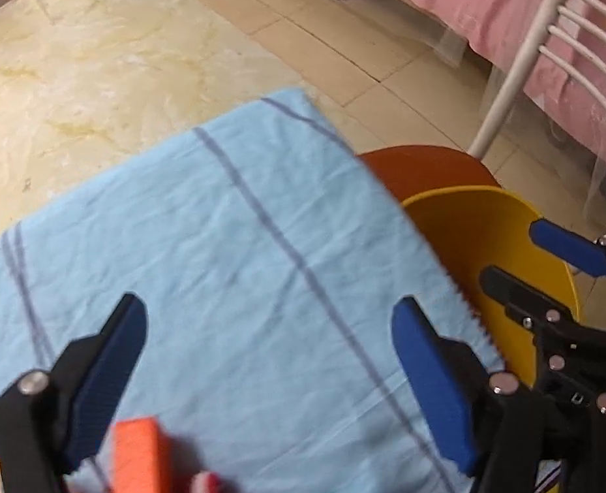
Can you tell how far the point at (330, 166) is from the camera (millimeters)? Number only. 263
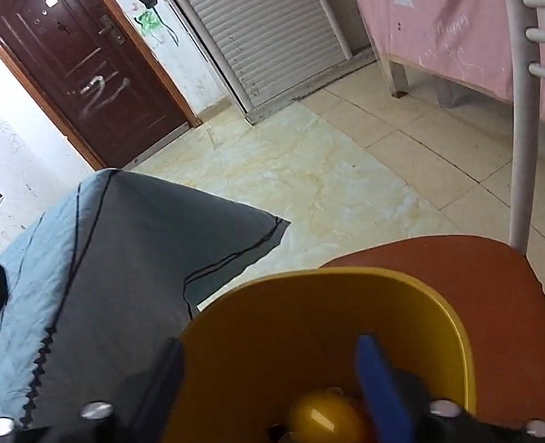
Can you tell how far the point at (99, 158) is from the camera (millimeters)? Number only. 2463
